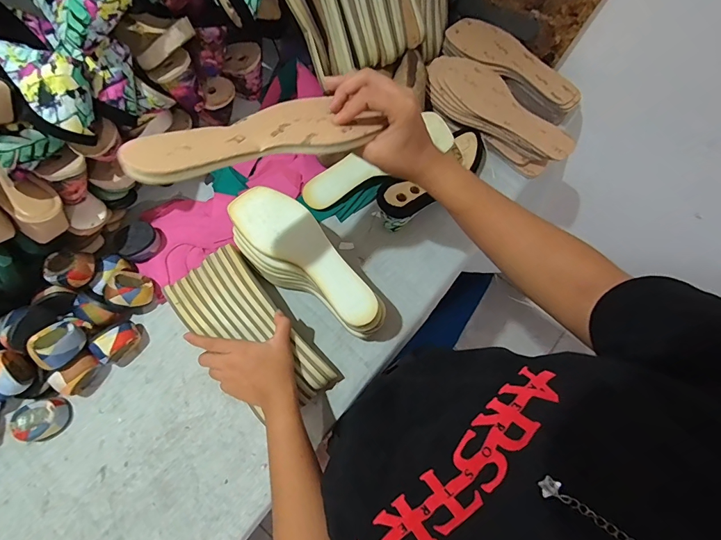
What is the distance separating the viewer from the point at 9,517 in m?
0.480

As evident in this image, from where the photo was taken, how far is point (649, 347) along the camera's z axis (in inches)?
12.52

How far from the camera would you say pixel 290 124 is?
35.1 cm

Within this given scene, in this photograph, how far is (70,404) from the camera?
52.9 centimetres

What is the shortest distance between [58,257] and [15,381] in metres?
0.167

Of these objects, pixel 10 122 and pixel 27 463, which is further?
pixel 27 463

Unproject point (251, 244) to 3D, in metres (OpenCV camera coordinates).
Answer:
(-0.147, -0.034, 0.507)

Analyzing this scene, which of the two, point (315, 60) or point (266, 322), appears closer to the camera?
point (266, 322)

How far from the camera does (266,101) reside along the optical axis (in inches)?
27.28

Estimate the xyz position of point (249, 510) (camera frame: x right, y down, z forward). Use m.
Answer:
(-0.146, 0.315, 0.498)

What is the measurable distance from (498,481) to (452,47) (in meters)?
0.702

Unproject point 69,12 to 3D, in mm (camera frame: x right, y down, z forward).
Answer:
(-303, -268, 383)

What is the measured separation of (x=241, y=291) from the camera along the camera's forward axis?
0.506 metres

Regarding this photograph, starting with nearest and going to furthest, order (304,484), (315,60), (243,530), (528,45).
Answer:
1. (304,484)
2. (243,530)
3. (315,60)
4. (528,45)

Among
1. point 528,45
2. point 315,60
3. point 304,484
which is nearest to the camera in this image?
point 304,484

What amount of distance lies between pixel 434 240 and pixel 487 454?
439 millimetres

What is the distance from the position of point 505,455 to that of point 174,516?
19.08 inches

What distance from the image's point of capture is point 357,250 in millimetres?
614

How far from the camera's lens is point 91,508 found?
1.597 ft

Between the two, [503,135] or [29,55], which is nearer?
[29,55]

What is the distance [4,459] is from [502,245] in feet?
2.303

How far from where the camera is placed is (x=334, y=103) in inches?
14.55

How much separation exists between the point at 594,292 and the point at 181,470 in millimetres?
536
